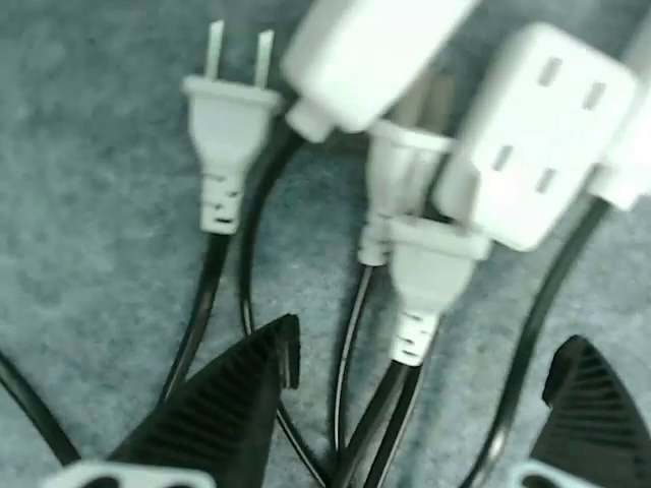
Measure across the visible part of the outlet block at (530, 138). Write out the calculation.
True span: about 3.1 cm
Edge pixels: (472, 105), (589, 171)
Span in pixels = sqrt((589 - 472)^2 + (171 - 105)^2) = 134 px
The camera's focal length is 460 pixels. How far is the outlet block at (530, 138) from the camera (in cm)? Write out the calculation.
Distance = focal length * true span / span in pixels = 460 * 3.1 / 134 = 10.6 cm
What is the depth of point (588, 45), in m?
0.119
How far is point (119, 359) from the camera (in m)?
0.139
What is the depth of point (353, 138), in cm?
12.5
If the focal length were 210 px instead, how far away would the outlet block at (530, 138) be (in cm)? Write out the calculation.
Distance = focal length * true span / span in pixels = 210 * 3.1 / 134 = 4.9 cm
